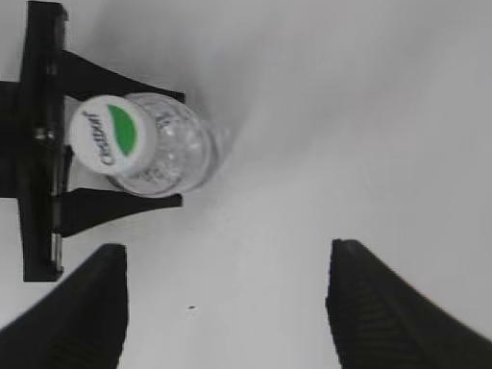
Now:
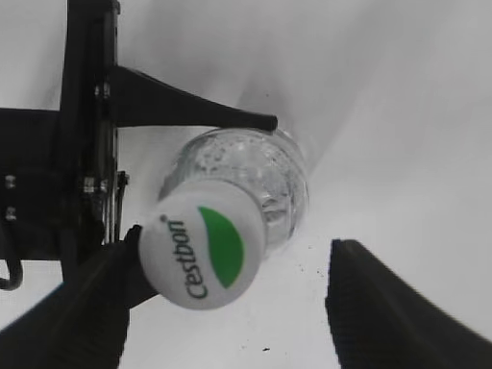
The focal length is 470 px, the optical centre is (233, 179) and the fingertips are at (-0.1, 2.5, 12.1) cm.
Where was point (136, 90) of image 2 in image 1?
[78, 70]
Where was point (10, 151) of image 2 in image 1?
out of view
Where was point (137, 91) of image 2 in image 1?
[79, 71]
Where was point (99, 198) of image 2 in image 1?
[48, 149]
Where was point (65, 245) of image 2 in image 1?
[21, 180]
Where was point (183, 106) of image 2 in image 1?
[110, 81]
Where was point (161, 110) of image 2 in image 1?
[97, 86]
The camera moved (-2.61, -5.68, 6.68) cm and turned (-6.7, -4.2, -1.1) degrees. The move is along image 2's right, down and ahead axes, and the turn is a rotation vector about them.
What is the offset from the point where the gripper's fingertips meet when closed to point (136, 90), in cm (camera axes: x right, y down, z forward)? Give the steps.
Match in image 1: (78, 70)
Lens distortion: small
Without the rotation = (78, 70) rotated by (6.7, 4.2, 1.1) degrees = (113, 10)
Shift in y = 10 − 90 = -80 px
Pixels from centre = 10 − 179 = -169 px
Depth = (focal length × move down − pixels from centre × move ahead) / shift = (470 × (-5.68) − (-169) × 6.68) / (-80) = (-2669.6 − (-1128.92)) / (-80) = -1540.68 / (-80) = 19.3 cm
Right of the camera = (x − centre x) × depth / focal length = (136 − 233) × 19.3 / 470 = -4.0 cm
Down from the camera = (y − centre y) × depth / focal length = (90 − 179) × 19.3 / 470 = -3.7 cm
Offset = (right, down, depth) − fingertips = (-4.0, -3.7, 19.3) − (-0.1, 2.5, 12.1) = (-3.9, -6.2, 7.2) cm
Between the fingers? no
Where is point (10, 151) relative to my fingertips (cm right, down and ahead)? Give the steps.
Match in image 1: out of view, so can't triangulate
Depth by eye ≈ 17.9 cm
Right of the camera = (x − centre x) × depth / focal length = (10 − 233) × 17.9 / 470 = -8.5 cm
Down from the camera = (y − centre y) × depth / focal length = (151 − 179) × 17.9 / 470 = -1.1 cm
Offset = (right, down, depth) − fingertips = (-8.5, -1.1, 17.9) − (-0.1, 2.5, 12.1) = (-8.4, -3.6, 5.8) cm
Between the fingers? no
